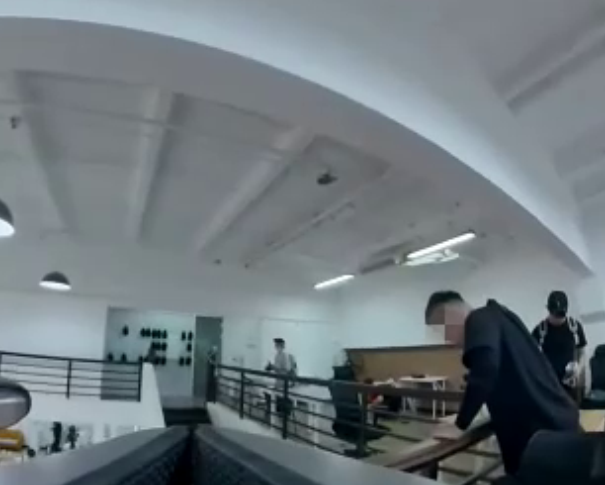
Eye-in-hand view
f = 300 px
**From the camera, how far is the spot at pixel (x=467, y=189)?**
1.67 meters

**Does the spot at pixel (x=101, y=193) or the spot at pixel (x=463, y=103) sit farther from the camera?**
the spot at pixel (x=101, y=193)

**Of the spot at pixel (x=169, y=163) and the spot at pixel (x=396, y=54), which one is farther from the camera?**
the spot at pixel (x=169, y=163)

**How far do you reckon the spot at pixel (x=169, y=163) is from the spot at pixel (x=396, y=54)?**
2.77 meters

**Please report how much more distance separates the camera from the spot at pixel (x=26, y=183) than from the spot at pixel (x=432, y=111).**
1.33 meters

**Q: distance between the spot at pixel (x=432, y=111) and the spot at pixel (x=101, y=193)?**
4.00 meters

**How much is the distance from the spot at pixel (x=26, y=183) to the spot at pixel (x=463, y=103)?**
4.58 meters

